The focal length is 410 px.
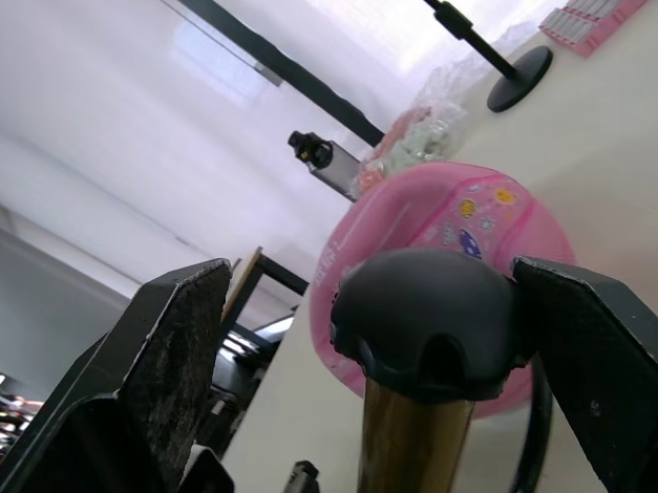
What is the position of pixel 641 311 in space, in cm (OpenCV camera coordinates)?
(5.1, 1.1, 6.6)

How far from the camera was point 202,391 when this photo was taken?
82mm

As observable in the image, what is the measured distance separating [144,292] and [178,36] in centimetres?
116.6

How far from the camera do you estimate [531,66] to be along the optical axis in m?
0.525

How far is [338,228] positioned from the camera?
293 millimetres

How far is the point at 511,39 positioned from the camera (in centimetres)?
63.7

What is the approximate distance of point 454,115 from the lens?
585 mm

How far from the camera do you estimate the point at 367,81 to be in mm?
915

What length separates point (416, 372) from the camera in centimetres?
7.3

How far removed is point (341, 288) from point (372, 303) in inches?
0.45

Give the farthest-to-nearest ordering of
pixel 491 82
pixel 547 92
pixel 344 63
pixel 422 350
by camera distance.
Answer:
pixel 344 63, pixel 491 82, pixel 547 92, pixel 422 350

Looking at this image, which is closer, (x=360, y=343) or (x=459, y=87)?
(x=360, y=343)

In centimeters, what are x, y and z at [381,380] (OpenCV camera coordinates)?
(1.0, 2.5, 7.6)

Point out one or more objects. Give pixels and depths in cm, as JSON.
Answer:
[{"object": "black handle", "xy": [424, 323], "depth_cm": 7.6}]

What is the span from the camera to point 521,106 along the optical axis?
51.0 cm

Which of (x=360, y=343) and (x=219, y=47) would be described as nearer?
(x=360, y=343)

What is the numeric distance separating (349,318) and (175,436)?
0.038 meters

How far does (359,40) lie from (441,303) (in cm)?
88.4
